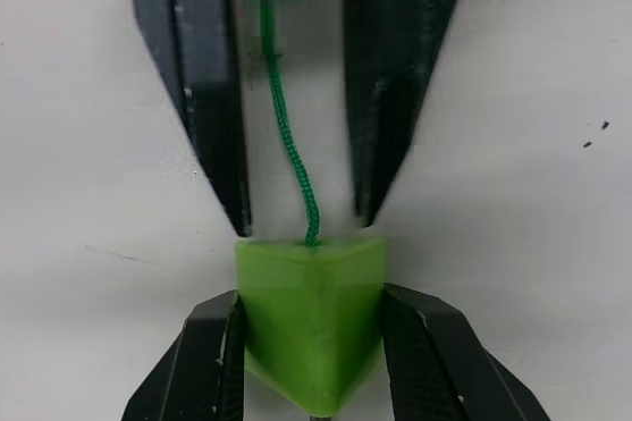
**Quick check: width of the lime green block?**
The breadth of the lime green block is about 27 mm.

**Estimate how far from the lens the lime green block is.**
The lime green block sits 78 mm from the camera.

